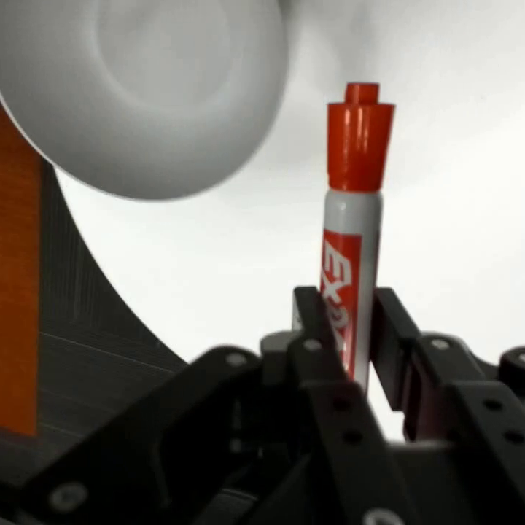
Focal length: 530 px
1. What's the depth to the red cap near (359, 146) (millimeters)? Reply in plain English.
Measured from the camera, the red cap near (359, 146) is 143 millimeters away.
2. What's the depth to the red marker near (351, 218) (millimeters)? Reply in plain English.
Measured from the camera, the red marker near (351, 218) is 149 millimeters away.
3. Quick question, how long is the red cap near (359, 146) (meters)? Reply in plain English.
Taking its longest dimension, the red cap near (359, 146) measures about 0.029 meters.
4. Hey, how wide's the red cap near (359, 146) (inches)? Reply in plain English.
The red cap near (359, 146) measures 0.6 inches across.
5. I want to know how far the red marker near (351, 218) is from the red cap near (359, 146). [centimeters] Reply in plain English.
The distance from the red marker near (351, 218) to the red cap near (359, 146) is 2.0 centimeters.
